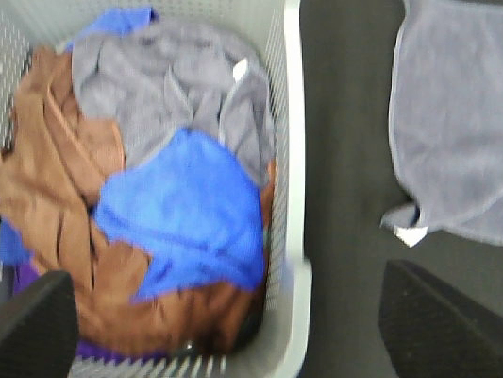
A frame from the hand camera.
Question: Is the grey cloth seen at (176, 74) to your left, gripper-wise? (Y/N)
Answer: Y

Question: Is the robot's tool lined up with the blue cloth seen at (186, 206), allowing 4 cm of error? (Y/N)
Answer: N

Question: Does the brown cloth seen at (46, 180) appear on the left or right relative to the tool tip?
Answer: left

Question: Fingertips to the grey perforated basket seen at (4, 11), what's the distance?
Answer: 39.8 cm

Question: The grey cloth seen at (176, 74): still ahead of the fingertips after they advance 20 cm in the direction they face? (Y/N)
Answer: Y

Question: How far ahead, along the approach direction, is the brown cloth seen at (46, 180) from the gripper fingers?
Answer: 28.2 cm

